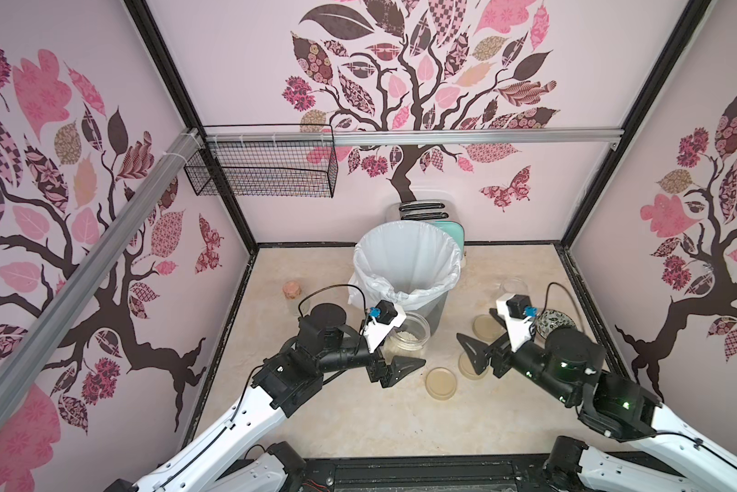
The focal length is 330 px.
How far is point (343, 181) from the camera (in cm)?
108.7
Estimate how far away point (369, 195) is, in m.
1.13
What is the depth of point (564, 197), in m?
1.17
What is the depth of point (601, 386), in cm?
50.0
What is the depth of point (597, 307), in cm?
111.7
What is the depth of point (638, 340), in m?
0.94
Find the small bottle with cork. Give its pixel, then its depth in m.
(291, 289), 0.967 m
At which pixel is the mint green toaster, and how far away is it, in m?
(443, 214), 1.075 m
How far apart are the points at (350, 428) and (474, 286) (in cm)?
59.1
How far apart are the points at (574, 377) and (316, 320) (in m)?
0.39
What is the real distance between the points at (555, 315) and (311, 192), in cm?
78.9
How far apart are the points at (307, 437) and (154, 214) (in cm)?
64.5
